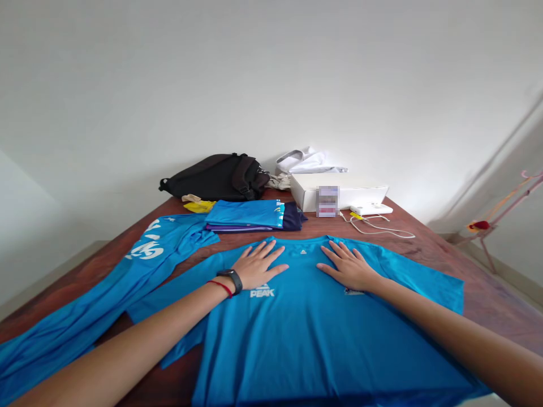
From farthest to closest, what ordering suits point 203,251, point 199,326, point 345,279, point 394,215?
1. point 394,215
2. point 203,251
3. point 345,279
4. point 199,326

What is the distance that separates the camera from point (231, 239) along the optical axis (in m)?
0.552

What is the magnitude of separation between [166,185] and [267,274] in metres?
0.655

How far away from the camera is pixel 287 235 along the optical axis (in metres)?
0.546

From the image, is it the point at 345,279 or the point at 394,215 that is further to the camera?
the point at 394,215

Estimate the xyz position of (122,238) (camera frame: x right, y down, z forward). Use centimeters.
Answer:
(-44.4, 13.8, 58.3)

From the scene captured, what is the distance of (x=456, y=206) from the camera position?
1.134 metres

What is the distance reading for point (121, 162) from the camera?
46.79 inches

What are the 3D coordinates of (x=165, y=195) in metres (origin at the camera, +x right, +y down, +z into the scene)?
(-0.611, -0.059, 1.096)

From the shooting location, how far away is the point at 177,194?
2.473ft

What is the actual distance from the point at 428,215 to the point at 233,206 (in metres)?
1.495

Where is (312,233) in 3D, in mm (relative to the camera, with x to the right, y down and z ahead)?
(132, 128, 545)

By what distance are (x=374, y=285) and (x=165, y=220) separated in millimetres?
647

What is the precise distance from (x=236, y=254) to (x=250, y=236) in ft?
0.302

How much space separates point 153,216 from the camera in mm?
699

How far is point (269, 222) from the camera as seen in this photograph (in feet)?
1.790

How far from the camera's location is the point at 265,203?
2.120ft

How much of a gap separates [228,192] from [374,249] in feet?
1.863

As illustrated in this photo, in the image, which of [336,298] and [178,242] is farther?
[178,242]

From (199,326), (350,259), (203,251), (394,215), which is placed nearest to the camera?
(199,326)

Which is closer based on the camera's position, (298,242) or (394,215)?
(298,242)

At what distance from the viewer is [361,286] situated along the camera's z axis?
0.341 metres

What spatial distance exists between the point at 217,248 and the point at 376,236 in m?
0.485
